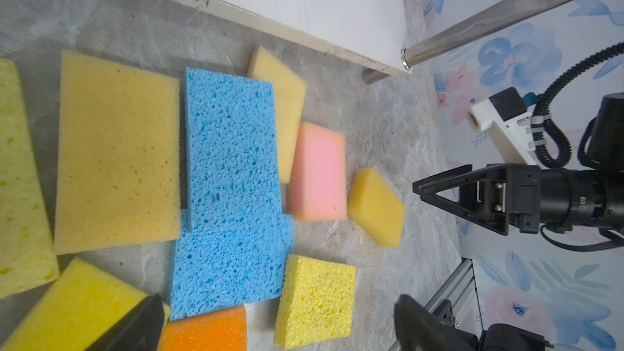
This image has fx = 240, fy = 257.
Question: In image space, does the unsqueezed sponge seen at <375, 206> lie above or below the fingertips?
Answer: Above.

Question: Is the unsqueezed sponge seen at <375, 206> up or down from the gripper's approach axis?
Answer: Down.

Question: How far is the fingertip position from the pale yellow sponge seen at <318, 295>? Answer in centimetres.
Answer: Approx. 18.2 cm.

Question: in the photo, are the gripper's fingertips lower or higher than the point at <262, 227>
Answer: Lower.

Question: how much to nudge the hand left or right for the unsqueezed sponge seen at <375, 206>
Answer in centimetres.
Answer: Right by 14.4 cm.

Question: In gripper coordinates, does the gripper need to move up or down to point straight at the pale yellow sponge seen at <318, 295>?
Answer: Down.

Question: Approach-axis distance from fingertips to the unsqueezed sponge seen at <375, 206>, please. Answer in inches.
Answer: Approx. 8.8 in.

